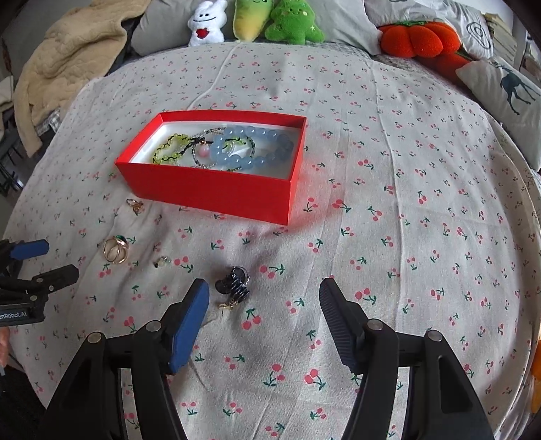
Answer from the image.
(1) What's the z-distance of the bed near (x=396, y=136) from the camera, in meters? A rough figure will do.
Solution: 0.27 m.
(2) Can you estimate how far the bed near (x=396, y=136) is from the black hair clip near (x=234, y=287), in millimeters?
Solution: 295 mm.
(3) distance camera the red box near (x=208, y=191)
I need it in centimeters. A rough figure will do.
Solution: 18 cm.
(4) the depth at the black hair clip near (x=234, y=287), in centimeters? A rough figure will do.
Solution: 16 cm.
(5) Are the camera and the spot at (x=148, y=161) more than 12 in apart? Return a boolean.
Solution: False
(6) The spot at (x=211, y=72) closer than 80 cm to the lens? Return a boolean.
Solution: True
